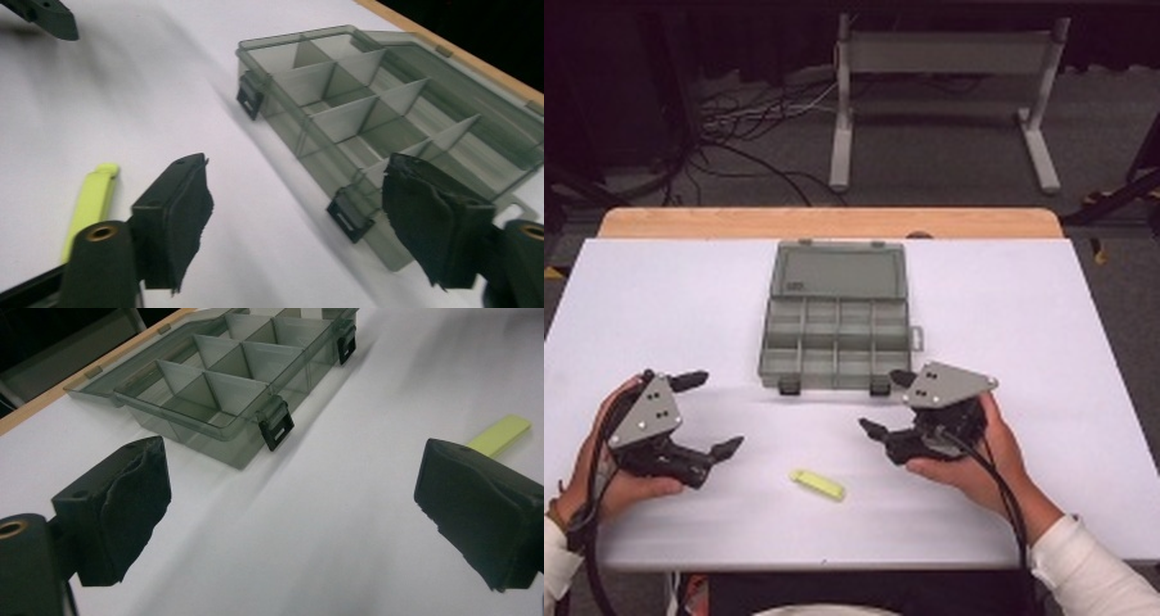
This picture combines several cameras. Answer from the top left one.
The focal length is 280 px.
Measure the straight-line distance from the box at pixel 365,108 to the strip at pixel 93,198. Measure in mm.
186 mm
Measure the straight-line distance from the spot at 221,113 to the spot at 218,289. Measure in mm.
135 mm
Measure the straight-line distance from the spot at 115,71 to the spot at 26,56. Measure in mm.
77 mm
